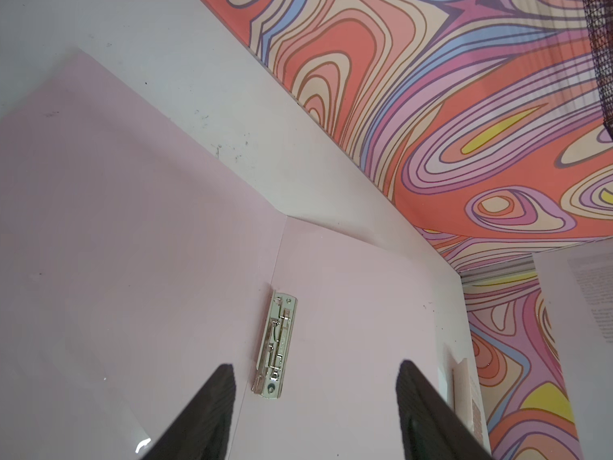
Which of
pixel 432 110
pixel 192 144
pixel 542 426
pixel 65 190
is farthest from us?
pixel 542 426

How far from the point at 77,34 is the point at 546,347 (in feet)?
3.346

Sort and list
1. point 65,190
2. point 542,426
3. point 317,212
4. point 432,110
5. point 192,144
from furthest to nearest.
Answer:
point 542,426
point 432,110
point 317,212
point 192,144
point 65,190

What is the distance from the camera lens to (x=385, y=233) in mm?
576

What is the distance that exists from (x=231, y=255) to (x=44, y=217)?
0.151 meters

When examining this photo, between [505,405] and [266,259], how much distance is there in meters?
0.754

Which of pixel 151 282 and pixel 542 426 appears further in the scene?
pixel 542 426

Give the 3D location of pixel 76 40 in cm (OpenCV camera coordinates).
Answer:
(-21.5, -16.6, 25.6)

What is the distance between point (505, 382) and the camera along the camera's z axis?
695 mm

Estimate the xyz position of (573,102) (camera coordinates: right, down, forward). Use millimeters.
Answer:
(466, -209, 457)

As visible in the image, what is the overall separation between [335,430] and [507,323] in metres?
0.684

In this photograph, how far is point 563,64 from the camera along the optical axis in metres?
0.420

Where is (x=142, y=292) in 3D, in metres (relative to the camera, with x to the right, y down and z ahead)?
(-0.137, 0.049, 0.230)

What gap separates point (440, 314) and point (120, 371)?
0.642m

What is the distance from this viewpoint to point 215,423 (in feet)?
0.257

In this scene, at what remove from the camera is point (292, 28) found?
0.438 m

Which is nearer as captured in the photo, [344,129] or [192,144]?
[192,144]

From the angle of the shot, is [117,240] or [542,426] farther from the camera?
[542,426]

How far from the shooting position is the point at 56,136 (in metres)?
0.222

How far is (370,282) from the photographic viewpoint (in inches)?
18.79

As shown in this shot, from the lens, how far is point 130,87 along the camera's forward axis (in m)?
0.279

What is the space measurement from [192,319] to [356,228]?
32.6 cm

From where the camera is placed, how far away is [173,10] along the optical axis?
351mm
